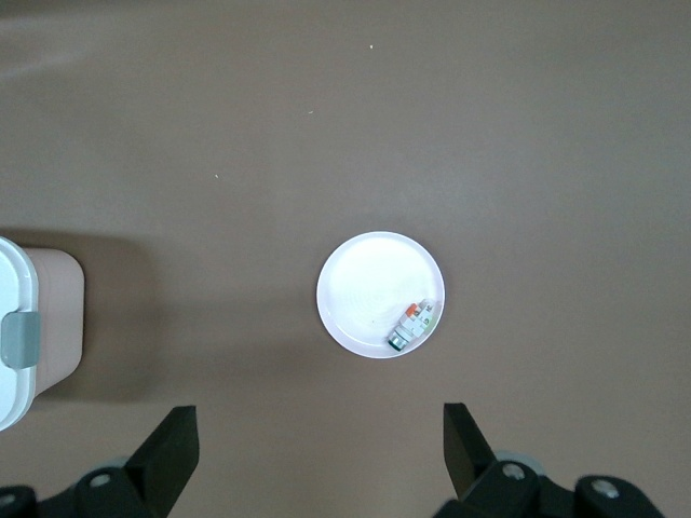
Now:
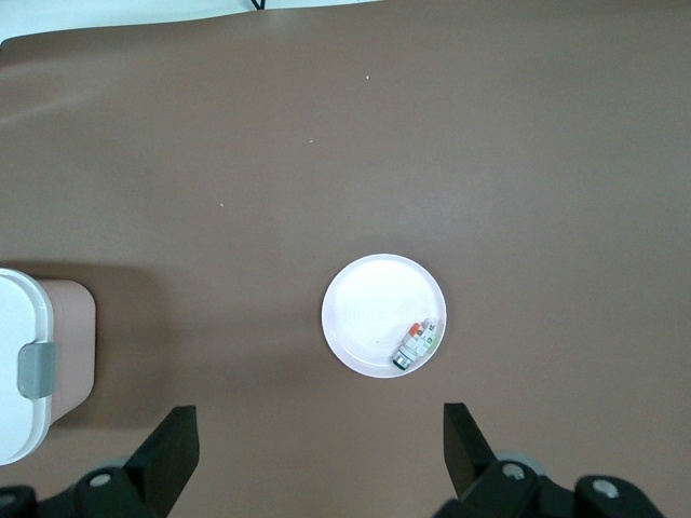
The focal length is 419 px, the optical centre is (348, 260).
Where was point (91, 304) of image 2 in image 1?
[79, 275]
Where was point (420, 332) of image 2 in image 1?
[417, 313]
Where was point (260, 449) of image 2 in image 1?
[251, 427]
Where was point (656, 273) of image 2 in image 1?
[660, 260]
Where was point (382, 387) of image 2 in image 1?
[377, 368]
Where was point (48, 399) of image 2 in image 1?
[32, 370]
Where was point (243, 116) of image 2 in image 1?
[241, 83]
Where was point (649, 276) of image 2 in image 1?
[653, 263]
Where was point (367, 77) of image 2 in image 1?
[371, 46]
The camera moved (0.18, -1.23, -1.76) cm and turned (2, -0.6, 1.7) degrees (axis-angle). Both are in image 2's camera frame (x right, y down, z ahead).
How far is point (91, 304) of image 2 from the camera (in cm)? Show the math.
In image 1: (79, 275)
Lens distortion: small
With the camera's turn undone = (79, 275) rotated by (-2, 0.6, -1.7) degrees = (85, 297)
Parallax in y = 297 - 304 = -7 px, too small to triangulate
Depth by eye ~ 63.0 cm
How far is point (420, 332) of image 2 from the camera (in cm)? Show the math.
In image 1: (417, 313)
Lens distortion: small
With the camera's turn undone = (417, 313) rotated by (-2, 0.6, -1.7) degrees = (424, 326)
Parallax in y = 326 - 332 = -6 px, too small to triangulate
Depth by eye ~ 60.3 cm
